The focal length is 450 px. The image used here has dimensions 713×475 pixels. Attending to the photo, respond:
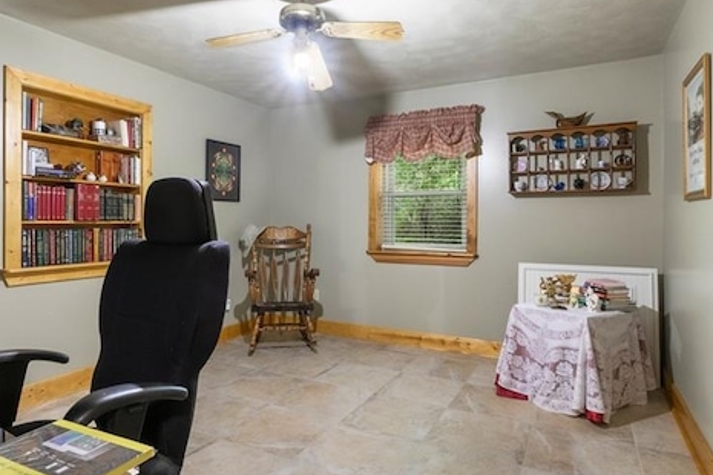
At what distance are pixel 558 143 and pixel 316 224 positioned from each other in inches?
94.9

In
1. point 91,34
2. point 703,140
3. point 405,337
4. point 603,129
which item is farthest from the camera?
point 405,337

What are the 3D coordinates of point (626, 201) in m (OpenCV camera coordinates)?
(2.06, -0.29, 3.56)

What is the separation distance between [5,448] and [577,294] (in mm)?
3253

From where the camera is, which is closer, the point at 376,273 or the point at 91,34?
the point at 91,34

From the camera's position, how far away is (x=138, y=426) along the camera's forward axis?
122 centimetres

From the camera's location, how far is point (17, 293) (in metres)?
2.78

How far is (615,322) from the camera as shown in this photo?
291cm

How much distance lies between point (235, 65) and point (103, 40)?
3.06 feet

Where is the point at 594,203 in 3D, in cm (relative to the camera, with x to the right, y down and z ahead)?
(187, -28, 365)

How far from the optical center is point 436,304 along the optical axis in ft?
13.9

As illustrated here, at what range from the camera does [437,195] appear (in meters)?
4.26

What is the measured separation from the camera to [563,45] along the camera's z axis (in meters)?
3.15

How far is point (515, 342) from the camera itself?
3.13 m

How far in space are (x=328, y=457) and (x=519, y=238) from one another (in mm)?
2427

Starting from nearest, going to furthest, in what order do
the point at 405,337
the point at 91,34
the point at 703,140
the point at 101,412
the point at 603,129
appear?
the point at 101,412 < the point at 703,140 < the point at 91,34 < the point at 603,129 < the point at 405,337

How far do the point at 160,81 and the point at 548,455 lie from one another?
146 inches

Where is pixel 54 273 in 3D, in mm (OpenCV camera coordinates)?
(-2008, 235, 2959)

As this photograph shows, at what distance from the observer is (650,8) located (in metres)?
2.62

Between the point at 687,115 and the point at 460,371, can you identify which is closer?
the point at 687,115

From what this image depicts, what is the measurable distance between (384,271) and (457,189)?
3.47 feet

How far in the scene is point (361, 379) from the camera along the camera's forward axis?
3.46 metres

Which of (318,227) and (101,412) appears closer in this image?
(101,412)
